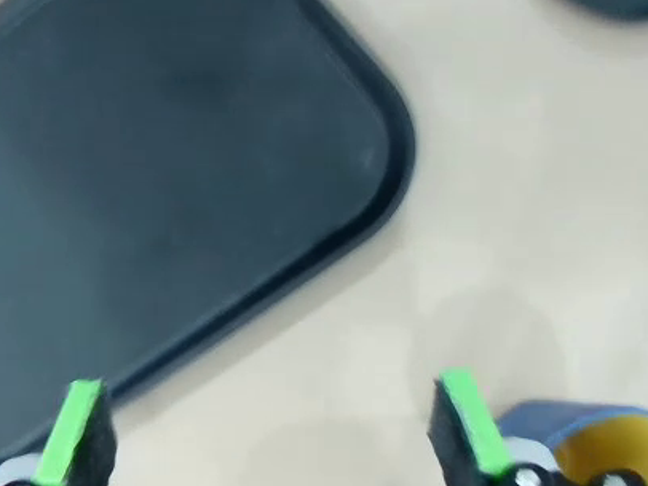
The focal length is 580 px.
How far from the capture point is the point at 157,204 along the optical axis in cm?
30.0

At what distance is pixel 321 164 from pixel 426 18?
0.352 ft

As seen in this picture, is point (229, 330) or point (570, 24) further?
point (570, 24)

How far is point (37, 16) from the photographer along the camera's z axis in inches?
12.68

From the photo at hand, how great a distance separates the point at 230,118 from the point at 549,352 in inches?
8.22

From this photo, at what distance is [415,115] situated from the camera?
302mm

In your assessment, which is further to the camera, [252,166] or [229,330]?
[252,166]

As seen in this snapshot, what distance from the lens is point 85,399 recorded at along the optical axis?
0.121 metres

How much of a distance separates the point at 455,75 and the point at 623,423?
0.203 meters

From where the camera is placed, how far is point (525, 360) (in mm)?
280

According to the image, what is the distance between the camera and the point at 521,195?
29.2 centimetres

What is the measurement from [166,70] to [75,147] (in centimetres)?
6.9

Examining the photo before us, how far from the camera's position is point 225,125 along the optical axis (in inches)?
11.94

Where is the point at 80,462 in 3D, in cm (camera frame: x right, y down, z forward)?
(-4.9, 4.6, 10.5)

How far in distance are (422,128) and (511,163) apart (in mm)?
51

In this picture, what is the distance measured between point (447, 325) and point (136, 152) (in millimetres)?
190

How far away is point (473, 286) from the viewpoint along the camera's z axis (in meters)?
0.287

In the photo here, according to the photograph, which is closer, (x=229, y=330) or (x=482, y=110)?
(x=229, y=330)

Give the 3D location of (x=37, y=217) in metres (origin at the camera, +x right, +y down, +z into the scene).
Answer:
(-0.163, -0.014, 0.303)

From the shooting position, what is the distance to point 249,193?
297 mm

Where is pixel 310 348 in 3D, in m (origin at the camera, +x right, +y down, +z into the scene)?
(-0.006, 0.053, 0.288)
